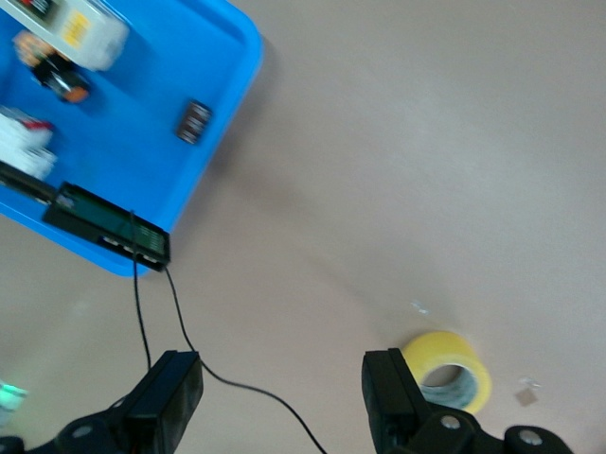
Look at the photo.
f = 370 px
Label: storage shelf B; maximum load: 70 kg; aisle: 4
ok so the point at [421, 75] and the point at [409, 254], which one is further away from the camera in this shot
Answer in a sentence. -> Ranking the point at [421, 75] and the point at [409, 254] by depth, the farther comes out as the point at [409, 254].
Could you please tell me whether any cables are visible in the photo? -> Yes, there are thin black cables in view.
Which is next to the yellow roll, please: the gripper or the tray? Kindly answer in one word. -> Gripper
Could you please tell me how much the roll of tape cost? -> The photo can't show what the tape cost, so I can't tell.
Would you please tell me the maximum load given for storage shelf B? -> 70 kg
